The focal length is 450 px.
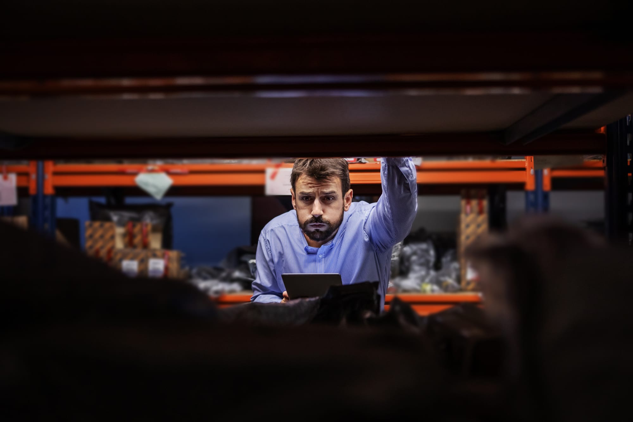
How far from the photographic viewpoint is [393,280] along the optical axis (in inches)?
123

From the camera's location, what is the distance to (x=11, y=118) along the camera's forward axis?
82 centimetres

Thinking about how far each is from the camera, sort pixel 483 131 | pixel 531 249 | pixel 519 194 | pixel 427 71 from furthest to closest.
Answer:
pixel 519 194
pixel 483 131
pixel 427 71
pixel 531 249

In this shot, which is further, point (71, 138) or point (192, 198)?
point (192, 198)

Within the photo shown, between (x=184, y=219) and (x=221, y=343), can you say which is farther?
(x=184, y=219)

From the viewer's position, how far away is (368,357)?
0.38m

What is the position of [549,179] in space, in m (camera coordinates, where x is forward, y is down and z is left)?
(2.82, -0.20, -1.46)

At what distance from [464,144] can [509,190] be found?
264 cm

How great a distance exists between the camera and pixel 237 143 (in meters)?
1.02

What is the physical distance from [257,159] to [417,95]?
1.44ft

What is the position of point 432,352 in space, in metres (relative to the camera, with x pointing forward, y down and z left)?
(0.40, 0.13, -0.10)

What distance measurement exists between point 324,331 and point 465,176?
2638 mm

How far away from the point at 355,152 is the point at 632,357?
71 centimetres

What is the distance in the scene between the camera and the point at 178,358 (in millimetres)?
383

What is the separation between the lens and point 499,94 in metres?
0.71

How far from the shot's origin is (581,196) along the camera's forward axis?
12.2 ft

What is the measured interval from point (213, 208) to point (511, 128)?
10.1 feet

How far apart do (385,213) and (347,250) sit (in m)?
0.31

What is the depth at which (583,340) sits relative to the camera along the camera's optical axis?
14.8 inches

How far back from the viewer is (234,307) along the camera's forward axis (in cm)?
73

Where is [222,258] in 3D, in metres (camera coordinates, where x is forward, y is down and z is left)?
(3.69, 0.39, 0.78)

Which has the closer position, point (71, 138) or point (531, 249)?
point (531, 249)

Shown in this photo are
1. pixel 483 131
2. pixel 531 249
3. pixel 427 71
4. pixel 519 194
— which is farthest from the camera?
pixel 519 194
